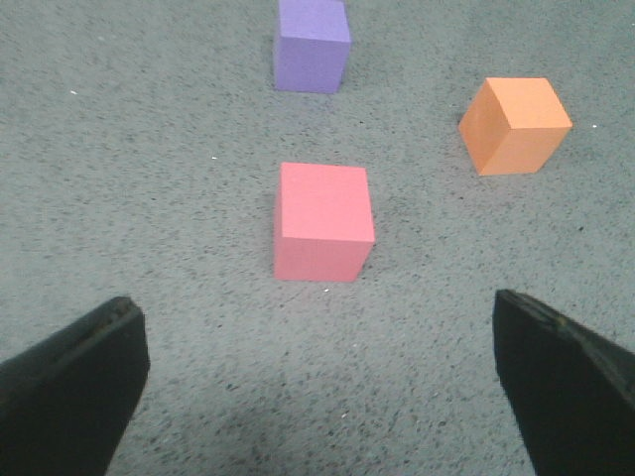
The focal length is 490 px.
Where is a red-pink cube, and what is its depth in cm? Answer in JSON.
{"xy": [322, 225], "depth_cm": 31.0}
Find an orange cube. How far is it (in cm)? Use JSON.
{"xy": [514, 124], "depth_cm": 39.6}
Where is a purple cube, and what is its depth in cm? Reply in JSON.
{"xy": [312, 44], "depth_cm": 42.1}
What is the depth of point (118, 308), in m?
0.088
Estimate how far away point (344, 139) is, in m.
0.441
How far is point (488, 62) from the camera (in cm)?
54.2
